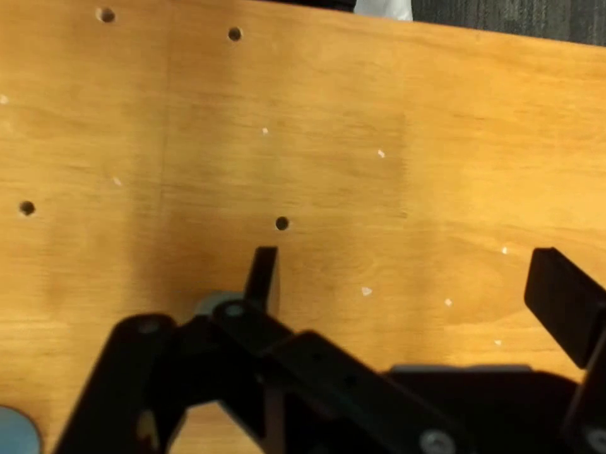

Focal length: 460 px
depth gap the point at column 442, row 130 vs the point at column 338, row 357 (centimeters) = 25.4
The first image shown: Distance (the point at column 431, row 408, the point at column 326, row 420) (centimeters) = 1.9
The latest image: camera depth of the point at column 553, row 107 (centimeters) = 35.7
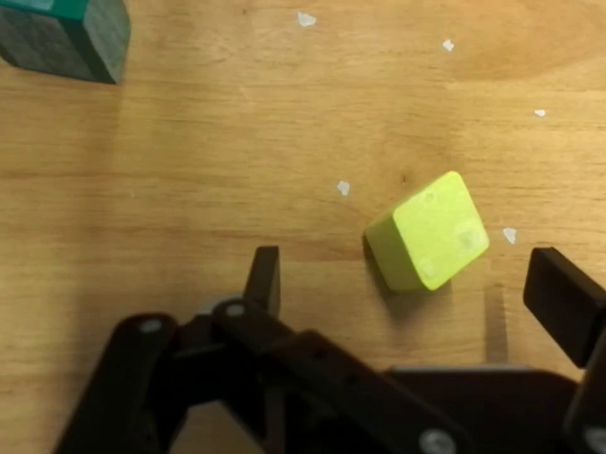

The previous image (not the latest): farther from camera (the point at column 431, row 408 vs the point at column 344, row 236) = point at column 344, row 236
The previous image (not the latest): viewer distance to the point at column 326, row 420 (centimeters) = 8.0
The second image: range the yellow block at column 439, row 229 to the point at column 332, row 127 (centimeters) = 6.0
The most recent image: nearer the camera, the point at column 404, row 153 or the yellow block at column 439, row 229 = yellow block at column 439, row 229
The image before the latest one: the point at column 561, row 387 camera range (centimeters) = 8.9
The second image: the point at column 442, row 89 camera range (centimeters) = 18.5
